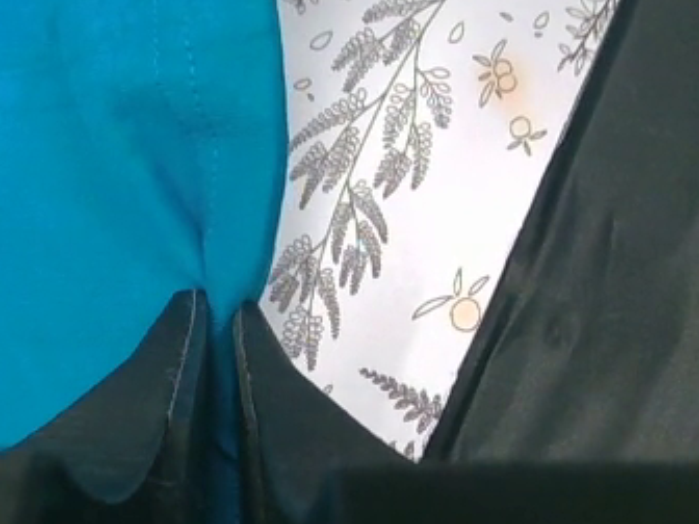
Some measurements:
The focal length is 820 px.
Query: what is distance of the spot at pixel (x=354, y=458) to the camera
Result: The camera is 7.9 cm from the spot at pixel (x=354, y=458).
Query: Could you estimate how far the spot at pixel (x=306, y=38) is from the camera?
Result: About 21.7 cm.
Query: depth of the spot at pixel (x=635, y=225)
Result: The camera is 23.0 cm from the spot at pixel (x=635, y=225).
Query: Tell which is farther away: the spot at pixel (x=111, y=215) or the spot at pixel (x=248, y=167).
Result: My answer is the spot at pixel (x=111, y=215).
